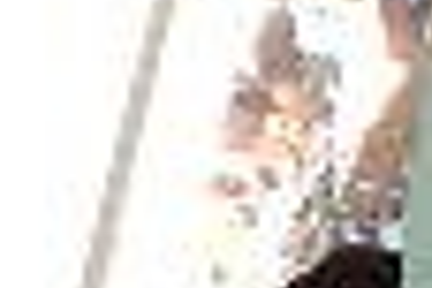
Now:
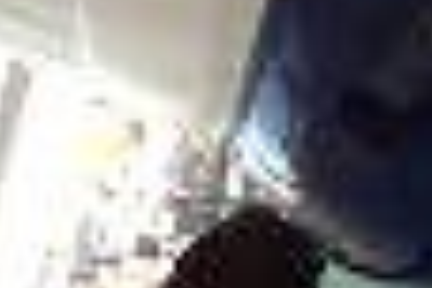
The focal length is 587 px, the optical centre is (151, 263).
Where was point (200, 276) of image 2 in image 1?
out of view
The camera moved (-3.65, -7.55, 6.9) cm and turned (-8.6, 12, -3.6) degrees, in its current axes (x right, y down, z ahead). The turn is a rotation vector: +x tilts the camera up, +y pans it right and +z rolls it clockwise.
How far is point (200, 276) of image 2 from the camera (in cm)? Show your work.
Match in image 1: out of view, so can't triangulate
Depth ≈ 98.4 cm
